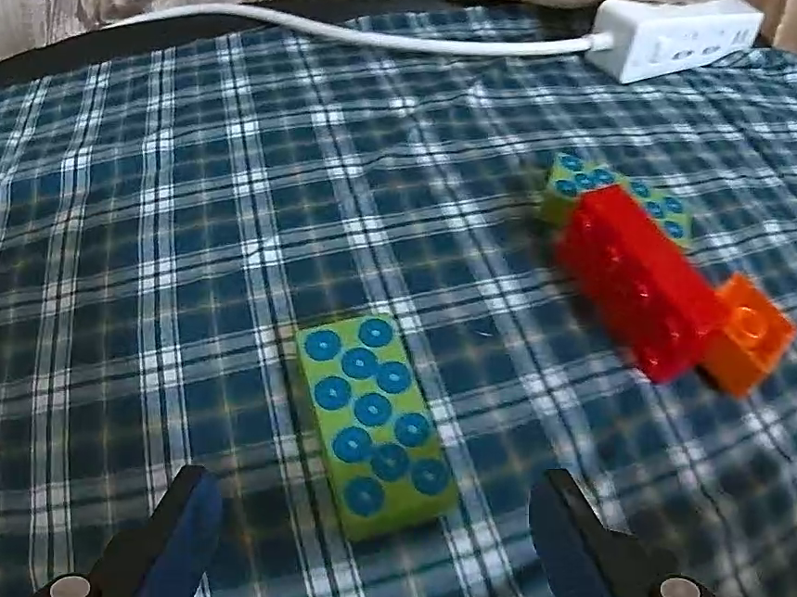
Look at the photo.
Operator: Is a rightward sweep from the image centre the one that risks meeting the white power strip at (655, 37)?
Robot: yes
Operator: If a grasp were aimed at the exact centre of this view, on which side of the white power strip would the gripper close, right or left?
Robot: left
